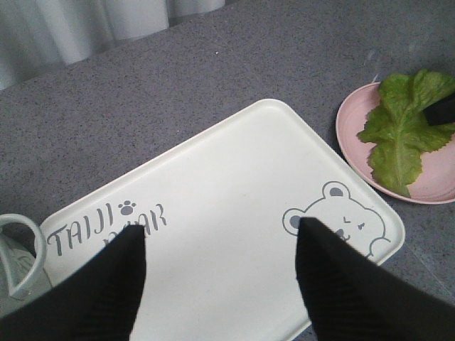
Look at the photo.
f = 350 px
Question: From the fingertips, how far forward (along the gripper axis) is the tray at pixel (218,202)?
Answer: 28 cm

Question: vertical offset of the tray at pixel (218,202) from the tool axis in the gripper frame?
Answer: down: 14 cm

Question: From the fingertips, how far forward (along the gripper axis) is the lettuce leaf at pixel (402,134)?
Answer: 35 cm

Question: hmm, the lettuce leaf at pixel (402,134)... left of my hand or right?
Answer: right

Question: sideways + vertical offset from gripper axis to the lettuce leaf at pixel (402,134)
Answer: right: 25 cm / down: 8 cm

